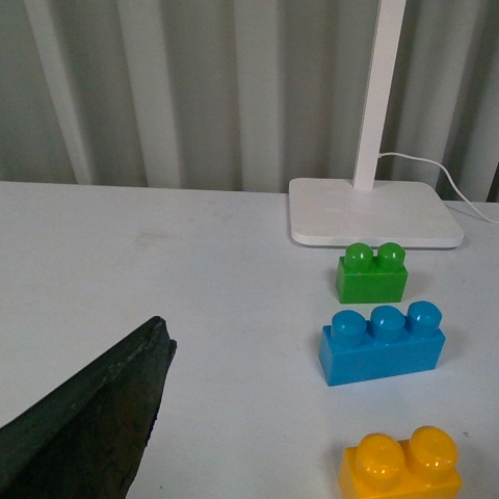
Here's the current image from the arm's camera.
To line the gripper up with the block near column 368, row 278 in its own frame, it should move 6 cm right and 15 cm down.
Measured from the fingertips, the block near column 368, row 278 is 31 cm away.
